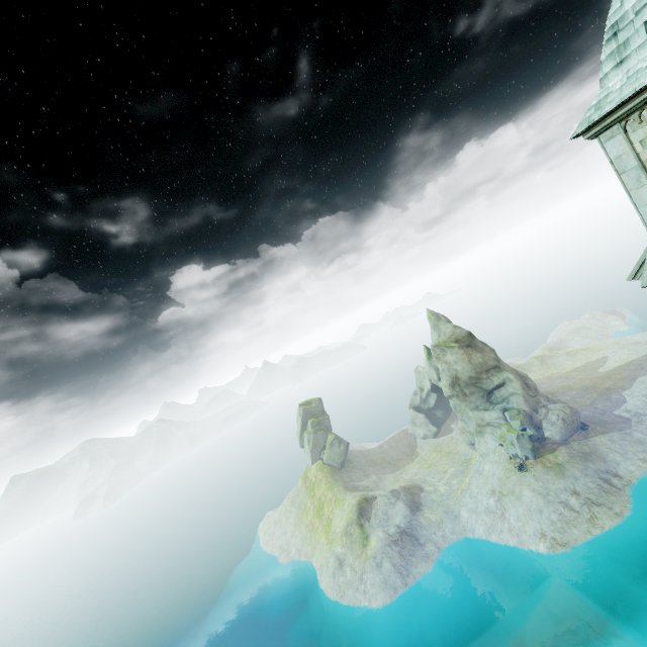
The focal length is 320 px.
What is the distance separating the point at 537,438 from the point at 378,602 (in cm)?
3635

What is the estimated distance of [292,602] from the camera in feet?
205

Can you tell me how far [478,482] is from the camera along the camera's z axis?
5591cm

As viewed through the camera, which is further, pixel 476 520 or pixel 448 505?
pixel 448 505

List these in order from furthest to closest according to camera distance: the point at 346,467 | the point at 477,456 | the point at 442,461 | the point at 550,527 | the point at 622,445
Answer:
the point at 346,467 > the point at 442,461 > the point at 477,456 > the point at 622,445 > the point at 550,527

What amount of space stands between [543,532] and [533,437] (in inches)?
580

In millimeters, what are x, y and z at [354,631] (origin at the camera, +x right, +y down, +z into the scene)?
(4644, 46359, 48719)

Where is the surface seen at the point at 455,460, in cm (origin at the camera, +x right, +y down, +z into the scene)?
(2847, 2956, 6981)

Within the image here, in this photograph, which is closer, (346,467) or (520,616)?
(520,616)

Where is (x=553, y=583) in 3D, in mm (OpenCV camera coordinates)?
(29415, 33294, 41375)

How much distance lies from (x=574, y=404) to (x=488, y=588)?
133 ft

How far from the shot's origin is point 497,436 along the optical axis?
191ft

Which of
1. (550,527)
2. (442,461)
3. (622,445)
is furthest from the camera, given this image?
(442,461)

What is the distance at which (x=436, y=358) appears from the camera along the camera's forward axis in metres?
66.8

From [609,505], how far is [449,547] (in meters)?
23.4

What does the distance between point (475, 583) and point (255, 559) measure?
53.1 metres

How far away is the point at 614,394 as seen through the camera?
6344cm

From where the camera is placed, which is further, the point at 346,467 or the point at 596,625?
the point at 346,467

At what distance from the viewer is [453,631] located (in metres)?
42.8

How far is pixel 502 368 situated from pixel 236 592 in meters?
75.6

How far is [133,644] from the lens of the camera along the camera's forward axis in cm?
7744

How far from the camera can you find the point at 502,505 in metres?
50.4

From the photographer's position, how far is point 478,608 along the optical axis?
4381cm
